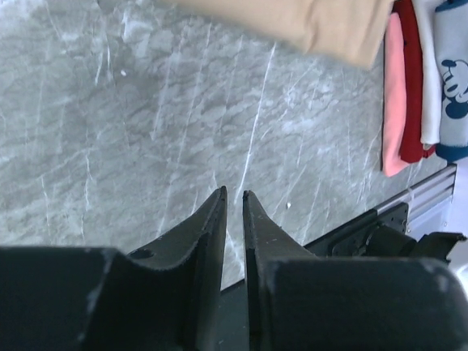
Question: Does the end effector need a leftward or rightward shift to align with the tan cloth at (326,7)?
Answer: right

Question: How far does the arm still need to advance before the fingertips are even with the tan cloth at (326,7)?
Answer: approx. 222 mm

